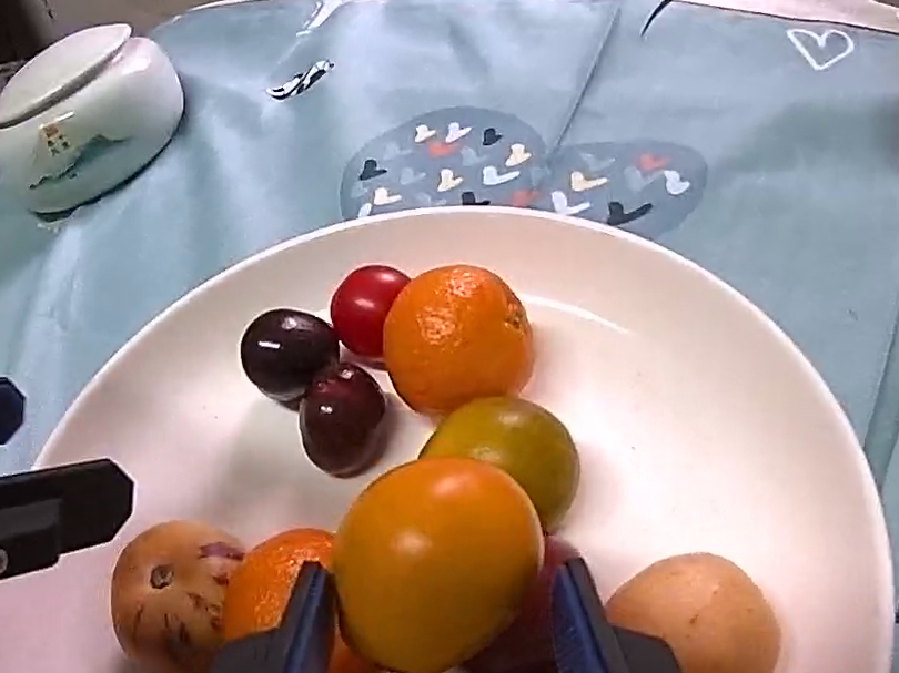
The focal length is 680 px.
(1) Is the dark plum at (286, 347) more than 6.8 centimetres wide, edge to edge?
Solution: No
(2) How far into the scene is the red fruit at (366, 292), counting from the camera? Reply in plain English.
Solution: 21.7 centimetres from the camera.
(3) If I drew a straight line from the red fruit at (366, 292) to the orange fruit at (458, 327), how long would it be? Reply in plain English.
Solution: Roughly 4.5 centimetres.
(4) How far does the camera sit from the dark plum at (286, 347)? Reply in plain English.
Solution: The depth is 20.7 centimetres.
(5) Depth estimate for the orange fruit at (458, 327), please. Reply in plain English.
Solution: 18.6 centimetres.
